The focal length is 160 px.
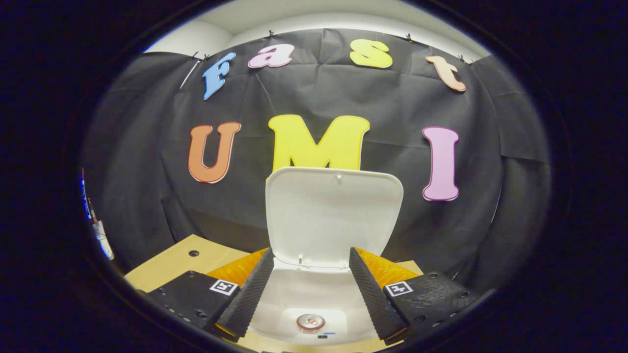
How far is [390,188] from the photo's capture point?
0.19m

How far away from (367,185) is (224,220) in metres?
0.63

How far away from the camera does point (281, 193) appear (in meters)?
0.20

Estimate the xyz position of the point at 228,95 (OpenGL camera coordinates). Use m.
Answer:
(-0.408, 0.450, -0.534)

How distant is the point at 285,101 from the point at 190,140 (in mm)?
522

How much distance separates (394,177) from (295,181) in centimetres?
13.2

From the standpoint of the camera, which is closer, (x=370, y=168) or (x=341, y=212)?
(x=341, y=212)

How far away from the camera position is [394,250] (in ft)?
1.68

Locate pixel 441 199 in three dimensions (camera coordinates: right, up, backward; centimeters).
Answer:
(45.0, -7.4, -43.1)

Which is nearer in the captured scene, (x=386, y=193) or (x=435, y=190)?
(x=386, y=193)

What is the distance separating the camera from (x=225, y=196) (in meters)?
0.57

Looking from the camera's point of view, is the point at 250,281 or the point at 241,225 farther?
the point at 241,225

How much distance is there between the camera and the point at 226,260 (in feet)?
1.68

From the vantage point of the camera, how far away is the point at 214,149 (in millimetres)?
561

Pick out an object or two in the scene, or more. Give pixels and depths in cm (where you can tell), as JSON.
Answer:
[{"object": "lid", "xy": [333, 215], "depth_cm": 20.8}, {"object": "pop can", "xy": [310, 322]}]

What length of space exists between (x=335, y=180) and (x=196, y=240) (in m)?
0.84

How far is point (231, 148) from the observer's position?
551mm

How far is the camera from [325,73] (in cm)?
47.5
